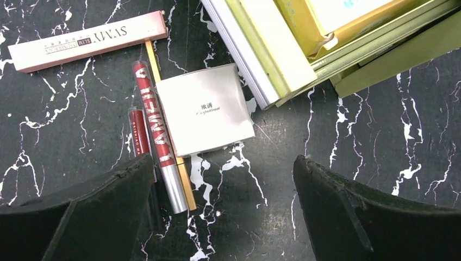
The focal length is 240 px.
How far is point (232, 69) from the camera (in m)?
0.166
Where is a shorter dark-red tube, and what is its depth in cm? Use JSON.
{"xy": [139, 133], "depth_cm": 19.6}
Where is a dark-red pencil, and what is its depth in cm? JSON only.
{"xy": [154, 117], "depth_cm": 19.5}
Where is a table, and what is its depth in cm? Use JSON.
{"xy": [65, 141], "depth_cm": 20.2}
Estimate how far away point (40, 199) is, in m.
0.077
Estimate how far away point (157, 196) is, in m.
0.198
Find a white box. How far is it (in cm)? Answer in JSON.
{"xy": [205, 110], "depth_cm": 16.3}
